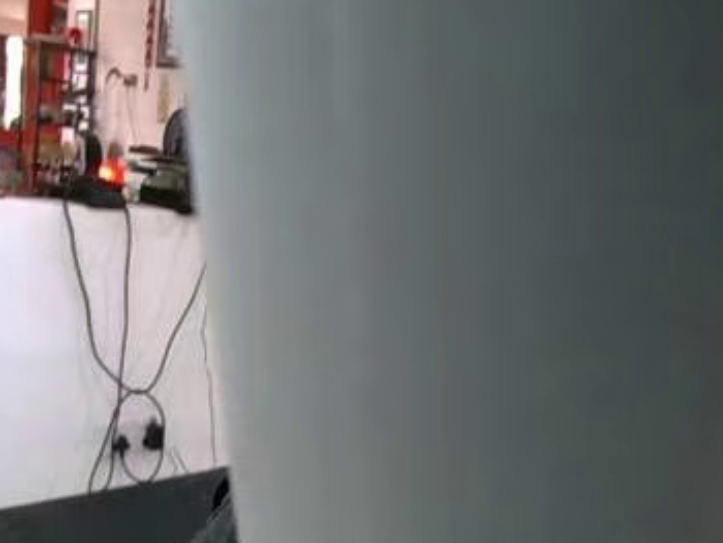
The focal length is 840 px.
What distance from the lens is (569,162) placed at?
0.137ft

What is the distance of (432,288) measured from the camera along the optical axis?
45 millimetres

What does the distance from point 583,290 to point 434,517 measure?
0.017 m

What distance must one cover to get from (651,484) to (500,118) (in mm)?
22

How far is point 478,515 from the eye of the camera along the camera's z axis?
48mm

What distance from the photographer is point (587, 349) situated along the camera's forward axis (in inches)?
1.73

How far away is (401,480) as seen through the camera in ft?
0.161

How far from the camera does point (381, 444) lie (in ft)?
0.161

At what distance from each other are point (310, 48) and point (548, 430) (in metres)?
0.025

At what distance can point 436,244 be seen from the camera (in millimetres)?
45

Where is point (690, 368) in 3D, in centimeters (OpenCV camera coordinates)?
(1.8, 0.5, 4.4)

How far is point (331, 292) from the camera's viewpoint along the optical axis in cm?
4.9

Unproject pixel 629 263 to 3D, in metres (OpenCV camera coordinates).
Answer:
(0.014, 0.000, 0.043)

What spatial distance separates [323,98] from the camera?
46mm

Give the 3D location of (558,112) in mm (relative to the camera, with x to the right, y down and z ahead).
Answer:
(10, -8, 41)

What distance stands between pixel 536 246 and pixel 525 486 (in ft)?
0.046
